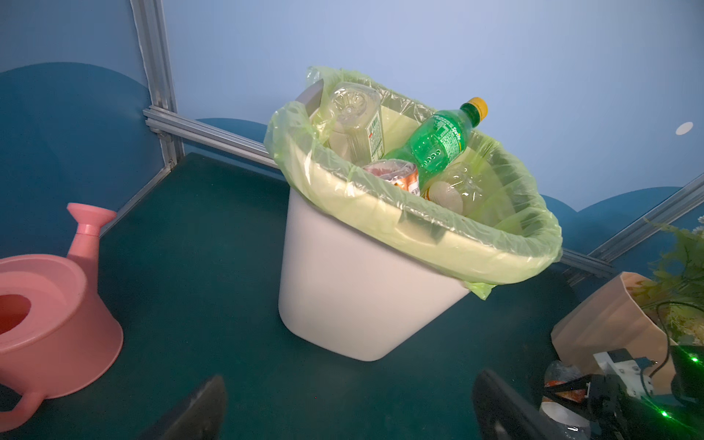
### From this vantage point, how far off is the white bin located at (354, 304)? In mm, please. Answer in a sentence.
As far as I can tell, the white bin located at (354, 304) is 278 mm from the camera.

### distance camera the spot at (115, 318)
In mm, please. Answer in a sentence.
The spot at (115, 318) is at a depth of 325 mm.

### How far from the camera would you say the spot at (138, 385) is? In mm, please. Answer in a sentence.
From where the picture was taken, the spot at (138, 385) is about 290 mm away.

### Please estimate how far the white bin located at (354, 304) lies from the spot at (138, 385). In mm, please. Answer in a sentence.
The distance separating the white bin located at (354, 304) and the spot at (138, 385) is roughly 271 mm.

